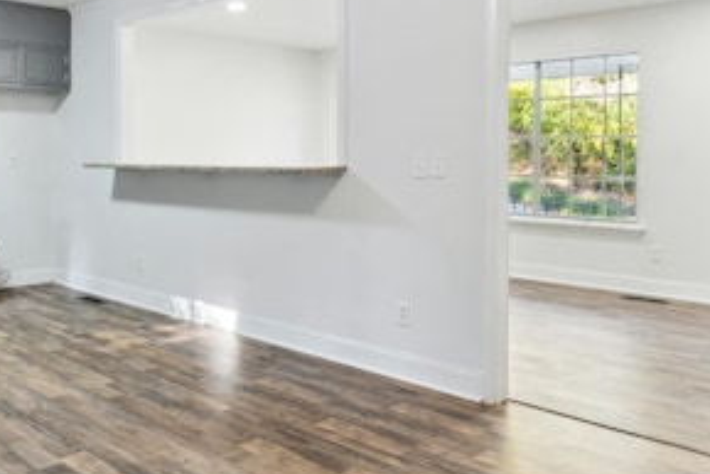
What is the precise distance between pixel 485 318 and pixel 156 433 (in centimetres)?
161

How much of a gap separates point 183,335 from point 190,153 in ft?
10.3

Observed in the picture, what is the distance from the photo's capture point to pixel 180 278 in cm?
519

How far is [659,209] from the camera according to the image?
6.85 metres

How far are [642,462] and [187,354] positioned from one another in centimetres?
229

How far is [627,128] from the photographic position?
704 cm

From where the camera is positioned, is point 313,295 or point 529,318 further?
point 529,318

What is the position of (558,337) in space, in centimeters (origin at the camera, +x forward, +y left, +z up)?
(516, -123, -62)

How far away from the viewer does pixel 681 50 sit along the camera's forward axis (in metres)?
6.61

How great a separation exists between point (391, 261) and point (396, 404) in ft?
2.46

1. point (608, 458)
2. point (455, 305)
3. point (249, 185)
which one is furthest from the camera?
point (249, 185)

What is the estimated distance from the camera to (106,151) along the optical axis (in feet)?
18.6

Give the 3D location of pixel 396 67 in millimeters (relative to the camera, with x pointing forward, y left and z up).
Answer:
(3898, -195, 883)

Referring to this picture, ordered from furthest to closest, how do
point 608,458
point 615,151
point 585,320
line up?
point 615,151 → point 585,320 → point 608,458

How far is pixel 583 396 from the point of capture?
13.0 ft

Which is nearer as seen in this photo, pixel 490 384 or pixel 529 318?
pixel 490 384

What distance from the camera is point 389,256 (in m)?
4.04

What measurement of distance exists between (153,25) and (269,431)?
468 cm

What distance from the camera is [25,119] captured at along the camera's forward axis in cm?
595

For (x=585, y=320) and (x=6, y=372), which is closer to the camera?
(x=6, y=372)

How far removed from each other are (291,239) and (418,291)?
939 millimetres

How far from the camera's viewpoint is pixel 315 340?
4.41 meters

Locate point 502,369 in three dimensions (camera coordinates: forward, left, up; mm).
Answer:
(3774, -650, -609)
